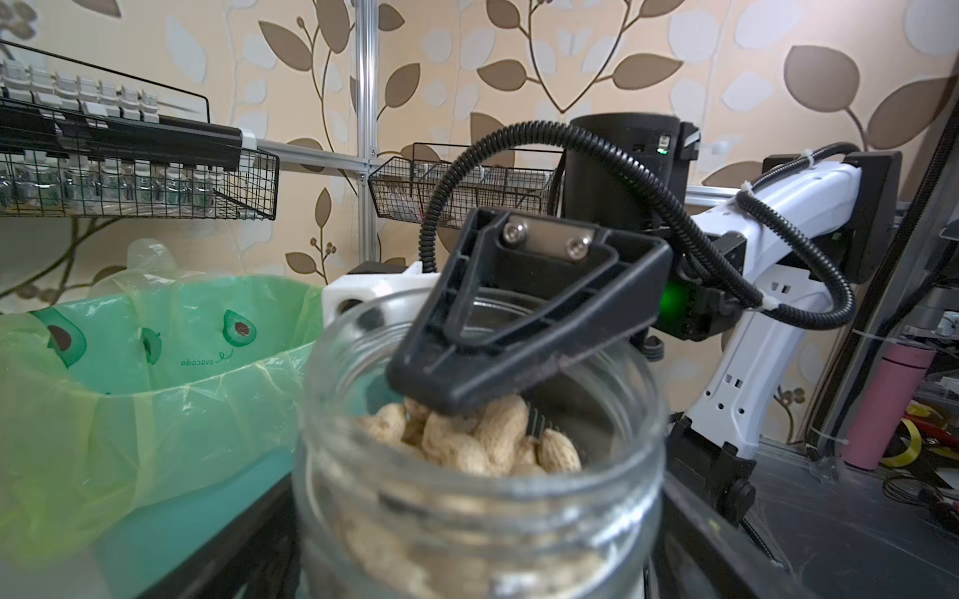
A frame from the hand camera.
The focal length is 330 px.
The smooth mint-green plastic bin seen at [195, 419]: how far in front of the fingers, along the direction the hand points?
8cm forward.

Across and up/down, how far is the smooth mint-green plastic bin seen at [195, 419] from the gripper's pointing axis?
It's 17cm left and 6cm down.

